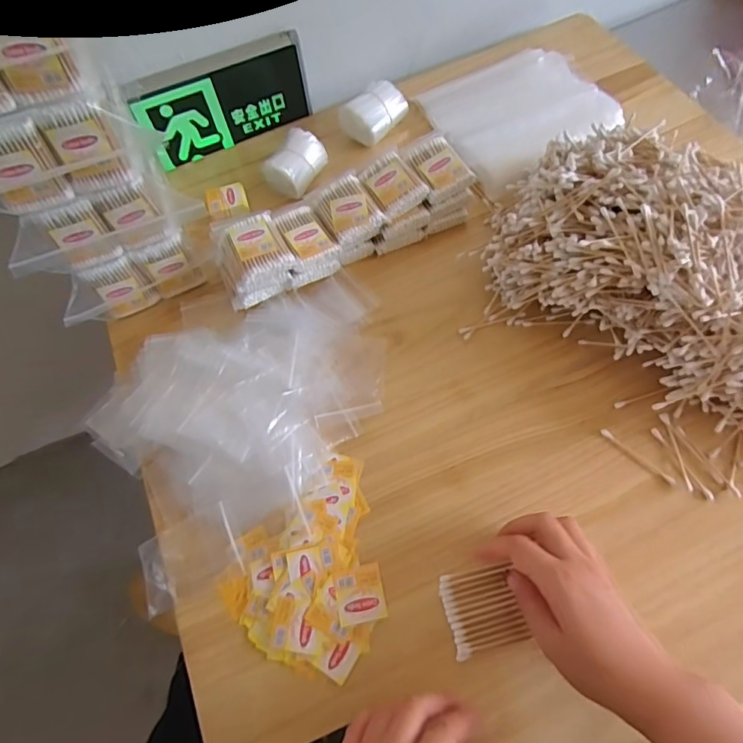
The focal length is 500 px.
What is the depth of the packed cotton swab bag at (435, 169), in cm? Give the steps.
Opposite edges: (424, 136), (457, 196)
Real size ≈ 7.7 cm
Size in the image = sqrt((457 - 424)^2 + (196 - 136)^2) = 68 px
Distance = focal length * real size / size in the image = 500 * 7.7 / 68 = 56.6 cm
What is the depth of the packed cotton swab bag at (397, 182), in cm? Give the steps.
Opposite edges: (377, 159), (411, 210)
Real size ≈ 6.8 cm
Size in the image = sqrt((411 - 377)^2 + (210 - 159)^2) = 61 px
Distance = focal length * real size / size in the image = 500 * 6.8 / 61 = 55.7 cm
